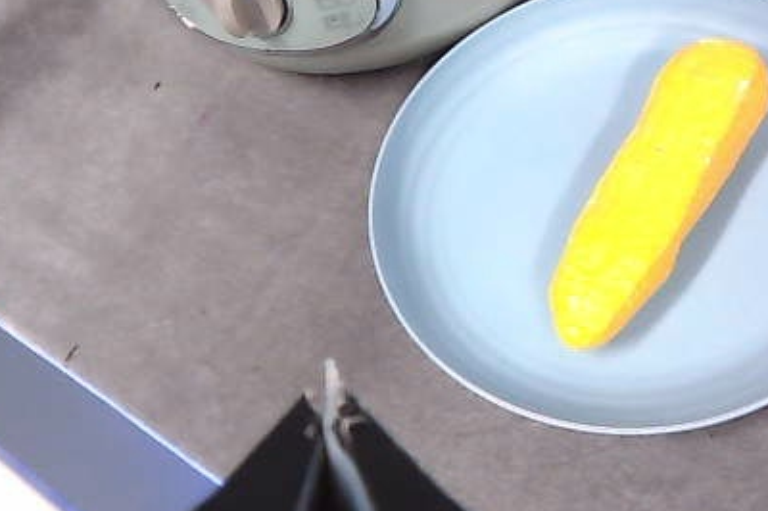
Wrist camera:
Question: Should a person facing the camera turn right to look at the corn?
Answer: no

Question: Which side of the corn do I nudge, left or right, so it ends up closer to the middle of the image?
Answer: right

